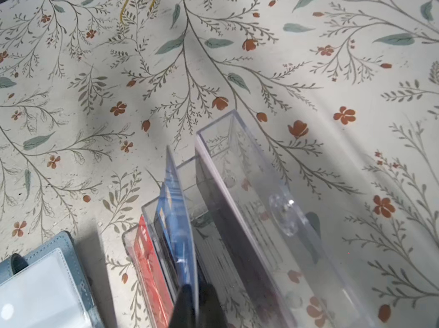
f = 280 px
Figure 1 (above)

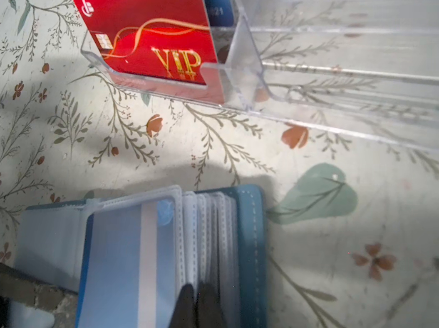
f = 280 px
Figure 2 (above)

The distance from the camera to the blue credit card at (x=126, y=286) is 0.11 meters.
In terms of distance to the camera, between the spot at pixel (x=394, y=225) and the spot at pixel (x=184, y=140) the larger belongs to the spot at pixel (x=184, y=140).
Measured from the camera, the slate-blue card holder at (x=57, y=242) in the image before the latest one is 0.21 meters away.
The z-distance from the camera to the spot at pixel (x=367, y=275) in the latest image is 0.10 meters.
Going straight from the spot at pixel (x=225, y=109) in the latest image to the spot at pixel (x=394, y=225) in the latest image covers 0.08 meters.
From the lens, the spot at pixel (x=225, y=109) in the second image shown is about 0.14 meters away.
